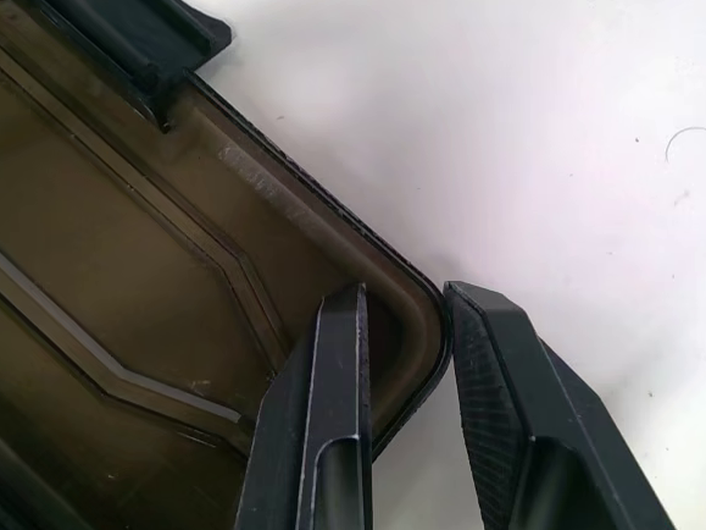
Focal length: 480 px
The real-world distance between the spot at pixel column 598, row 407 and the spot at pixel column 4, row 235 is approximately 11.9 centimetres.
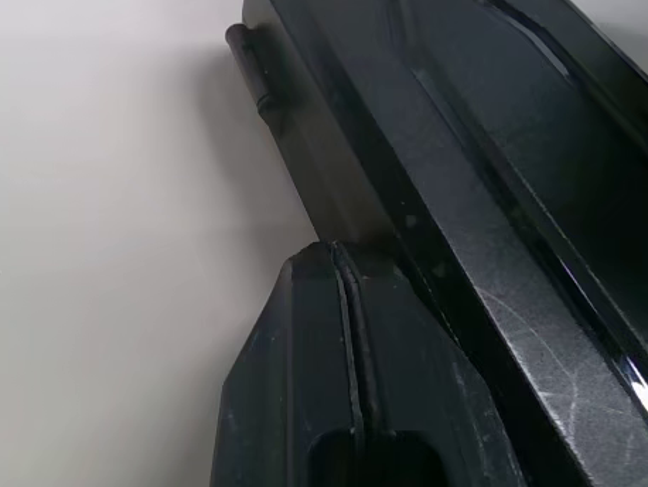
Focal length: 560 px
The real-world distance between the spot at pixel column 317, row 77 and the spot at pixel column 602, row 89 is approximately 5.9 centimetres.
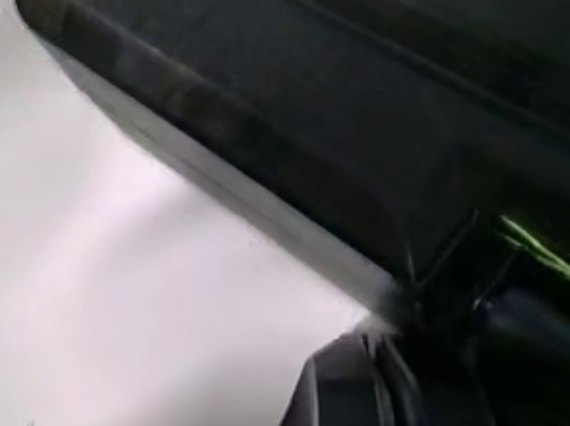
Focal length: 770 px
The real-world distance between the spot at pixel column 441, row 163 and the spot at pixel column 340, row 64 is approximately 1.5 centimetres.
